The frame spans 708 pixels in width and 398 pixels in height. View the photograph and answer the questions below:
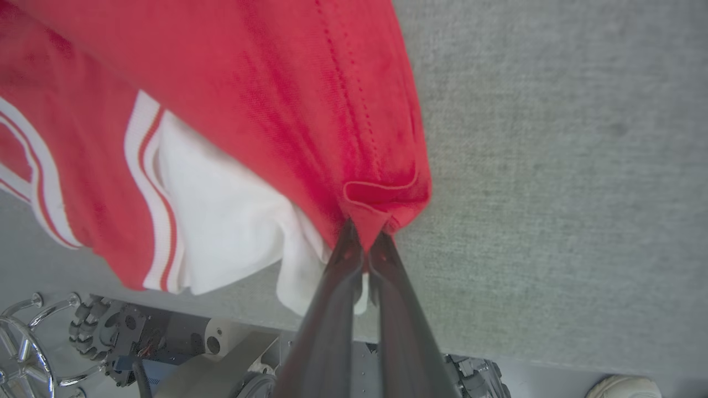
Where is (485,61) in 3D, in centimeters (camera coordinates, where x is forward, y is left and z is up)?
(7.7, -3.7, 3.9)

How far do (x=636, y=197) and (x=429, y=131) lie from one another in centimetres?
6.3

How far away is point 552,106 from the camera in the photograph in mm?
76

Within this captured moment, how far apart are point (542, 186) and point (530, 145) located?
13 millimetres

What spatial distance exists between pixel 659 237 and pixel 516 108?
0.193ft

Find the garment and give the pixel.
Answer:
[248,83]

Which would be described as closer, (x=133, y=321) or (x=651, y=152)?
(x=651, y=152)

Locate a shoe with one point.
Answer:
[619,387]

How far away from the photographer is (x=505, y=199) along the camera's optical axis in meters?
0.087

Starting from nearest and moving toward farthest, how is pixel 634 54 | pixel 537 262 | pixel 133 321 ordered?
pixel 634 54 < pixel 537 262 < pixel 133 321

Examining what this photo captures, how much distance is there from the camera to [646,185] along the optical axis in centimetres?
7.6

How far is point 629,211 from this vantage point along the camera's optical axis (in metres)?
0.079

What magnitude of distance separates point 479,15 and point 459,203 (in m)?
0.055

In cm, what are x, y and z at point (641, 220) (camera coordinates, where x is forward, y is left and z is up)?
(7.8, -8.6, -0.7)

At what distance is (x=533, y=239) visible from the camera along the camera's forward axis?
88mm

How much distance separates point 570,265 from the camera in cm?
8.6

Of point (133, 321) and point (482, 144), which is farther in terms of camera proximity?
point (133, 321)

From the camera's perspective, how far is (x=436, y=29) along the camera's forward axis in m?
0.077

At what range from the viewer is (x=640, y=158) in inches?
2.91
